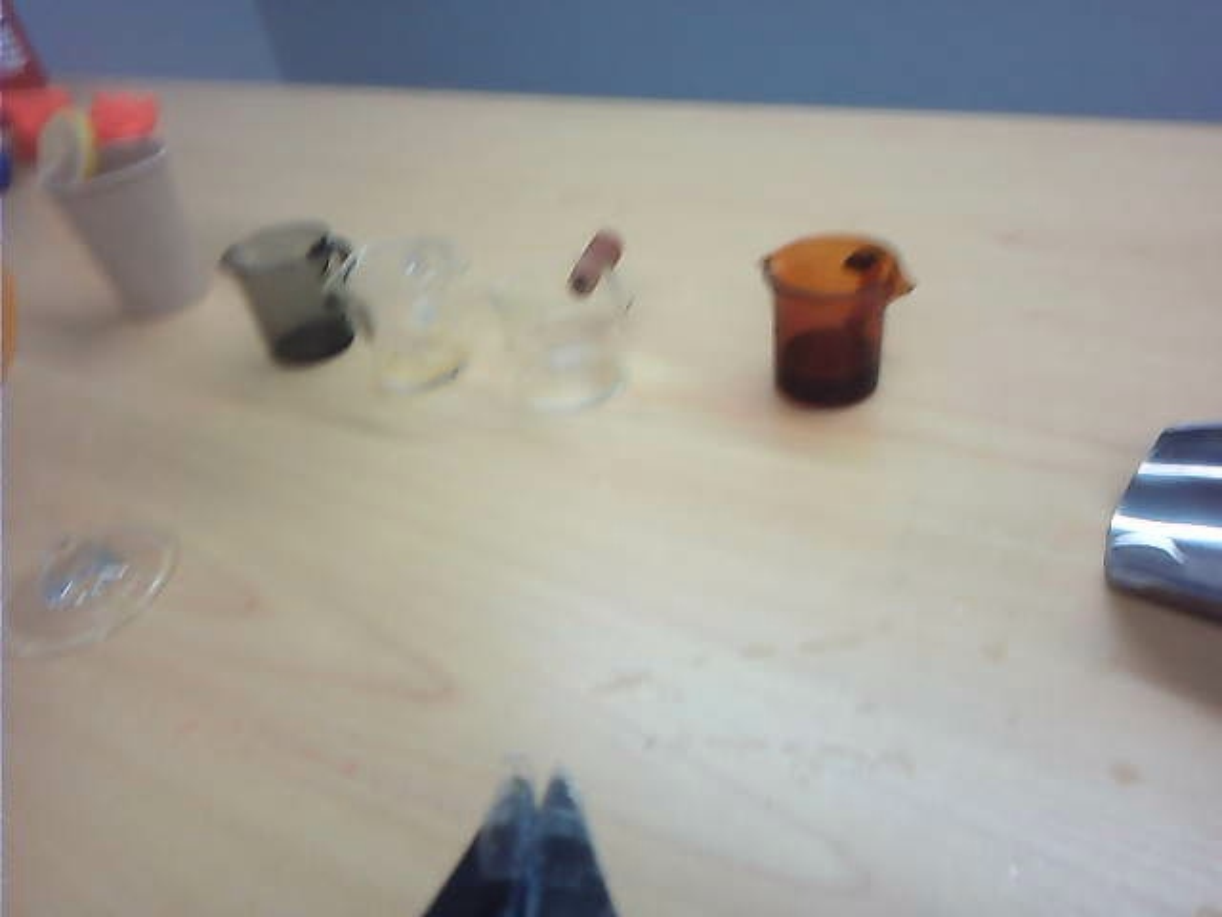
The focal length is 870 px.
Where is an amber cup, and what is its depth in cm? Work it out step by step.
Pixel: (833, 285)
Opposite edges: (833, 236), (851, 401)
Span in pixels = √((851 − 833)² + (401 − 236)²) = 166 px
True span ≈ 7.9 cm
Distance from the camera = focal length × true span ÷ span in pixels = 870 × 7.9 ÷ 166 = 41.4 cm
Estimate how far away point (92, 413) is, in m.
0.49
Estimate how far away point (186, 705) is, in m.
0.32
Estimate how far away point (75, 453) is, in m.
0.46
